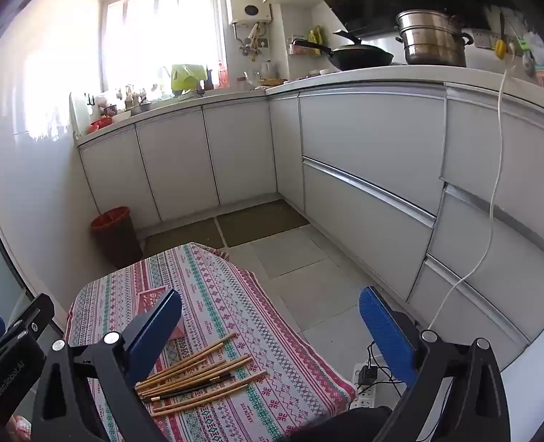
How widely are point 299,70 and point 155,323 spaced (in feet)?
5.802

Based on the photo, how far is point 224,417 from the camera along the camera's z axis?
0.258m

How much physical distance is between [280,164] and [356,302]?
3.033 feet

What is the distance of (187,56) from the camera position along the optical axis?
4.539 feet

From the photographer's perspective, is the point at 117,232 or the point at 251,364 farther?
the point at 117,232

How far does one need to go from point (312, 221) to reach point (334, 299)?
0.506 metres

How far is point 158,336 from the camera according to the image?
3.13 inches

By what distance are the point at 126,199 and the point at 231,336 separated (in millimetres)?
1154

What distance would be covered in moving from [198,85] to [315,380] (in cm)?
179.9

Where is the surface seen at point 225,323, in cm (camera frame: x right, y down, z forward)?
(-10.3, 22.6, 44.6)

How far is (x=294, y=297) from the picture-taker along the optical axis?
32.28 inches

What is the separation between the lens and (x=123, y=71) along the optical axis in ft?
3.971

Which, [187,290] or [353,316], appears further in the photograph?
[353,316]

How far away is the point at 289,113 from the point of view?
40.92 inches

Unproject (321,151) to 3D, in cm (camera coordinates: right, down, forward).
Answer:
(20.8, -29.1, 88.8)

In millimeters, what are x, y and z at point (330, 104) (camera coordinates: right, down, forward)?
(216, -431, 723)

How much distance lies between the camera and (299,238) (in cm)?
116.5

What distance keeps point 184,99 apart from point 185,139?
542mm

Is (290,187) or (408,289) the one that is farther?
(290,187)

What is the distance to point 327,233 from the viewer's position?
111.0 centimetres

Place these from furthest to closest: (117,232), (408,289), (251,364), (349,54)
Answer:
(117,232), (349,54), (408,289), (251,364)

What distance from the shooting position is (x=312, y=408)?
26.6 centimetres

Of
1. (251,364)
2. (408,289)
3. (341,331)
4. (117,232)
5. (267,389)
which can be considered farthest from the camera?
(117,232)
